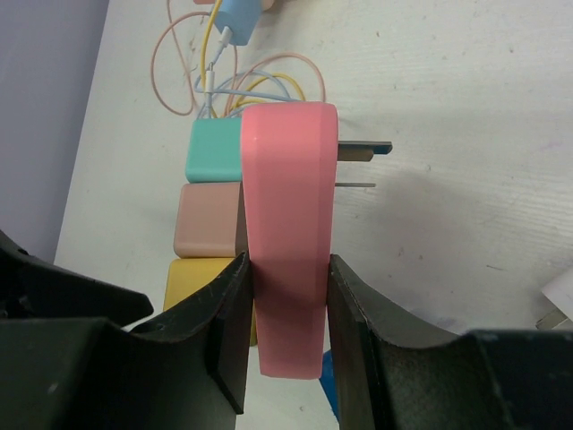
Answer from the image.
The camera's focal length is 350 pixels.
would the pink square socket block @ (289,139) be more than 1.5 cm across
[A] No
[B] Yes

[B]

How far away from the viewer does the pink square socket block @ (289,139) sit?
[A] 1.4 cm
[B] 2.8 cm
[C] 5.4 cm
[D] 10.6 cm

[D]

